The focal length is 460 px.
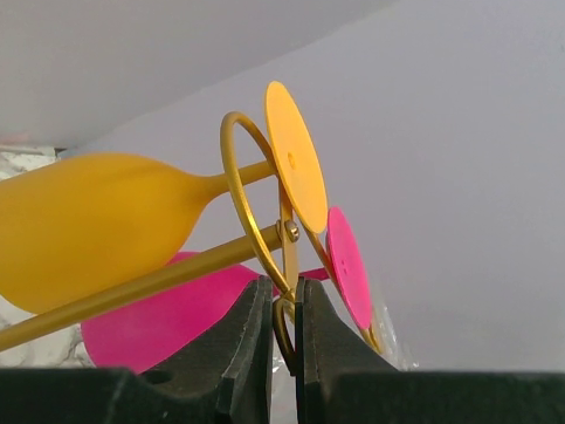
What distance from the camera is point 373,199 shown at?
57.2 cm

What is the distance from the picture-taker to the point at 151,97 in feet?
1.915

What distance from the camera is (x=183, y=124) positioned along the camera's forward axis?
24.61 inches

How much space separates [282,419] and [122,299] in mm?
465

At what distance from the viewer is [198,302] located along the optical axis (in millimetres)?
293

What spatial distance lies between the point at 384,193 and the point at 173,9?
0.313 meters

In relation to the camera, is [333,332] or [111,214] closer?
[333,332]

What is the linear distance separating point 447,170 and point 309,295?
47.3 cm

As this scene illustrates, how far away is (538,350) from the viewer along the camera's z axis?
531mm

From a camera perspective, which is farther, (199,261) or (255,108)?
(255,108)

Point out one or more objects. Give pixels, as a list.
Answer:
- pink glass (164, 319)
- curled gold scroll (281, 322)
- orange glass (95, 226)

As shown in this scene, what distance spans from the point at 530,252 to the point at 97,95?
20.83 inches

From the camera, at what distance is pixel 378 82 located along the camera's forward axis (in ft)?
1.852

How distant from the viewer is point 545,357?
53.0 centimetres

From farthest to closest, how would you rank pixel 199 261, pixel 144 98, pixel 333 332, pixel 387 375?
pixel 144 98 → pixel 199 261 → pixel 333 332 → pixel 387 375

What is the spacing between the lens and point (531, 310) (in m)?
0.531

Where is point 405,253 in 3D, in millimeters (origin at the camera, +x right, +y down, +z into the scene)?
(154, 52, 564)

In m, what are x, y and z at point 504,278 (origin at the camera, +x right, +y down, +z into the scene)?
(0.269, 0.080, 0.536)
